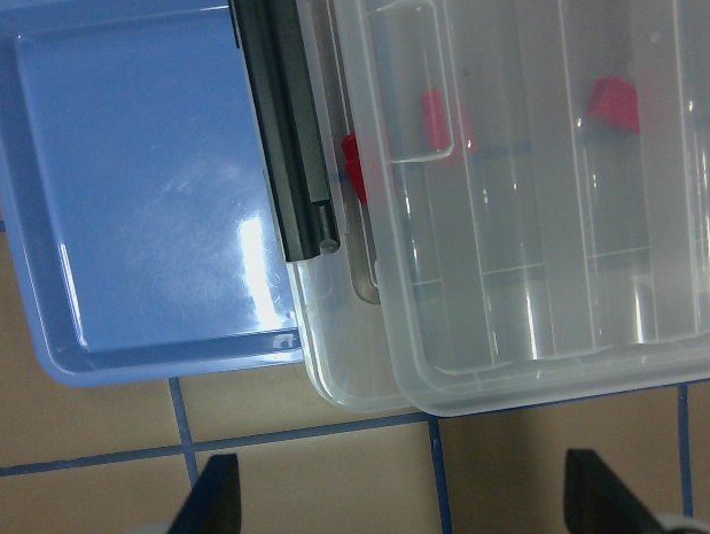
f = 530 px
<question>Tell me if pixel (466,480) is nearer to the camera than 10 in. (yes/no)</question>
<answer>no</answer>
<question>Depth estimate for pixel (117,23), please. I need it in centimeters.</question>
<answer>44.7 cm</answer>
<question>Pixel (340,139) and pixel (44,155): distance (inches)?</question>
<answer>10.3 in</answer>
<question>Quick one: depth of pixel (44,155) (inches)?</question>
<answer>18.4 in</answer>
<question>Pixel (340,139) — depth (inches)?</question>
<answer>18.1 in</answer>
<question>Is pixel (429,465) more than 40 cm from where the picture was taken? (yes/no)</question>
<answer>yes</answer>
